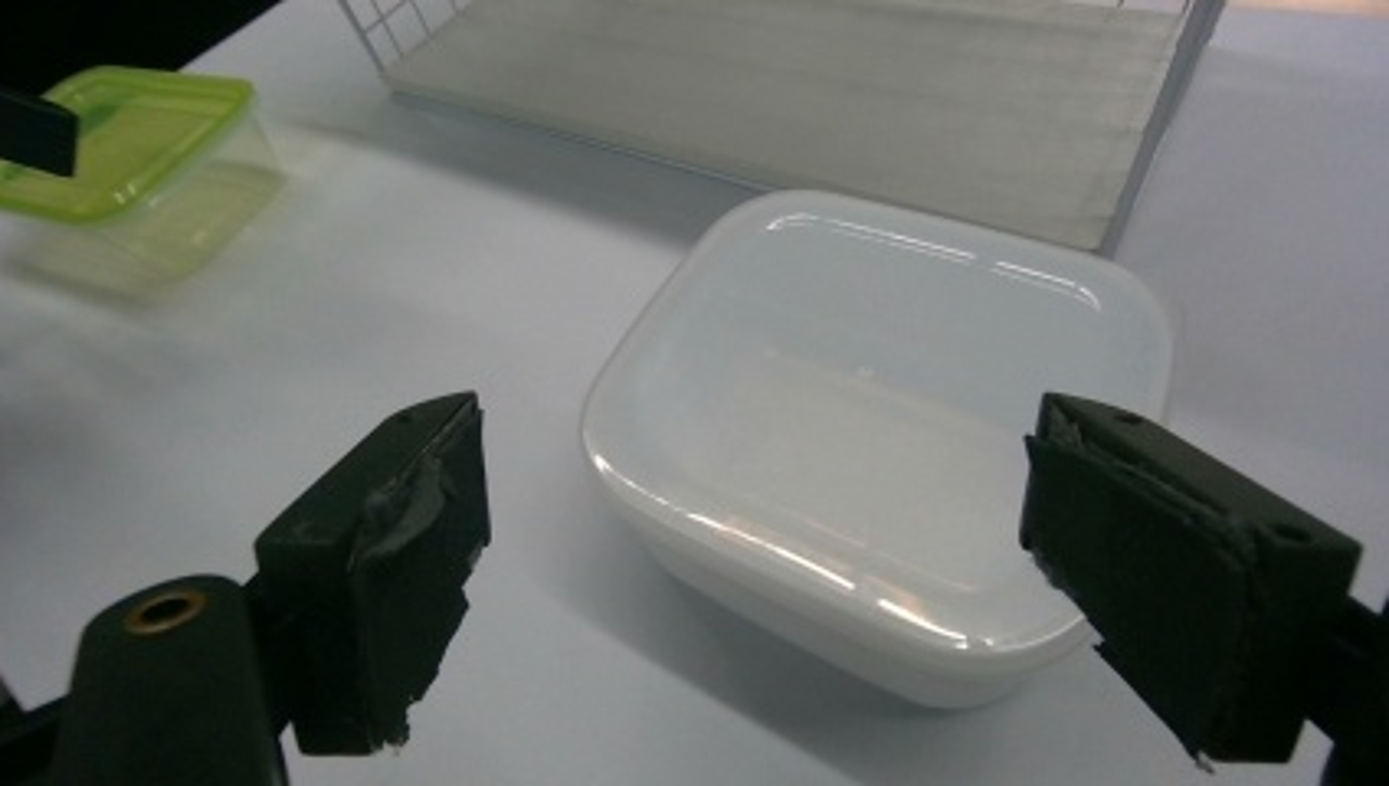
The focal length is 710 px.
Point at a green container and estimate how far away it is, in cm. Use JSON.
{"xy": [175, 181], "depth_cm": 33.0}
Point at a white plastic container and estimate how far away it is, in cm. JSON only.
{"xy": [846, 352], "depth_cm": 24.1}
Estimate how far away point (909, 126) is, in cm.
29.9
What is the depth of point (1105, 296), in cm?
17.3
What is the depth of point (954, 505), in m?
0.218
